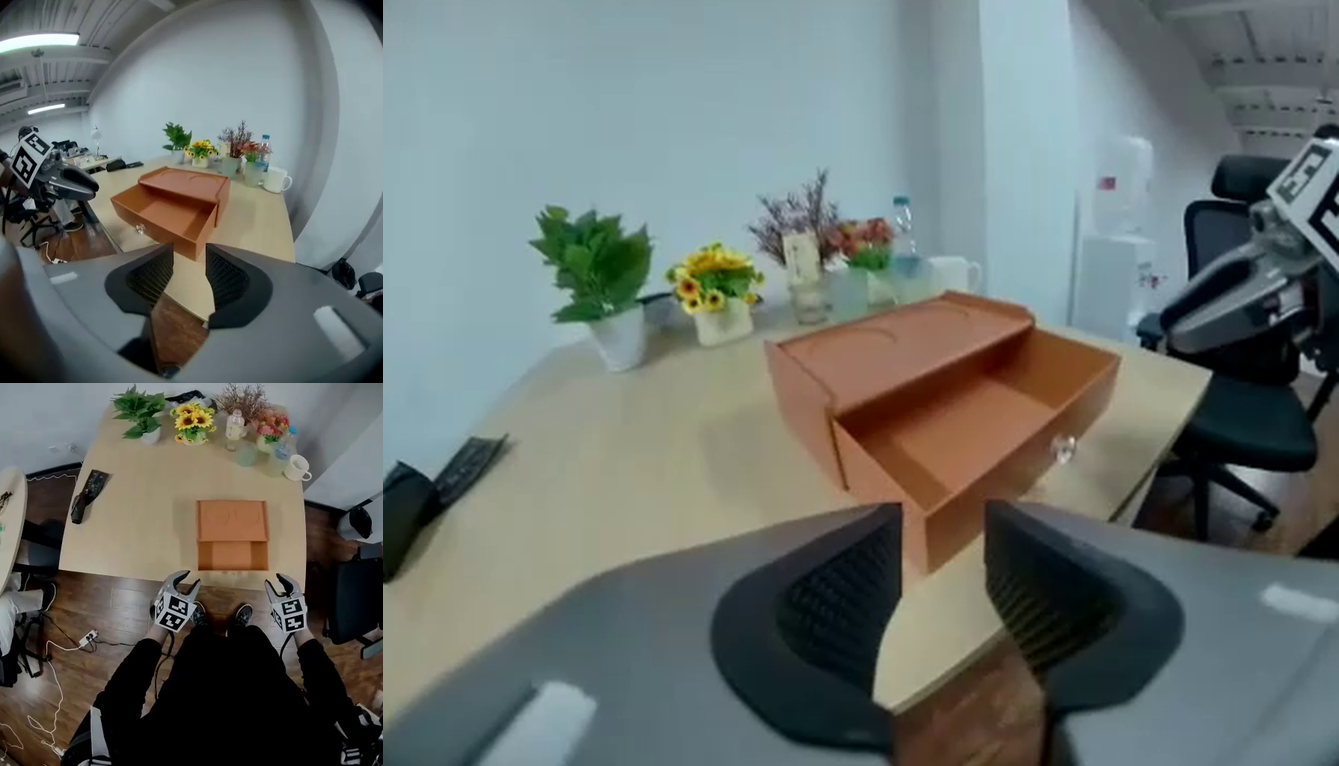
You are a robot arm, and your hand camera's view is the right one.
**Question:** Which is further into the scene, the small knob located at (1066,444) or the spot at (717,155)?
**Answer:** My answer is the spot at (717,155).

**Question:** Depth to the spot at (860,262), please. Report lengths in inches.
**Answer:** Depth: 25.9 in.

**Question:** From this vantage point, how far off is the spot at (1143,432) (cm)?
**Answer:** About 21.5 cm.

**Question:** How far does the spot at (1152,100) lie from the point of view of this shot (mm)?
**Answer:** It's 1183 mm away.

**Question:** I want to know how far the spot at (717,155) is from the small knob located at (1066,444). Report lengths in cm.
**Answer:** Estimated: 106.5 cm.

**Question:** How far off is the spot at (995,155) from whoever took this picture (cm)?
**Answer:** About 82.4 cm from the camera.

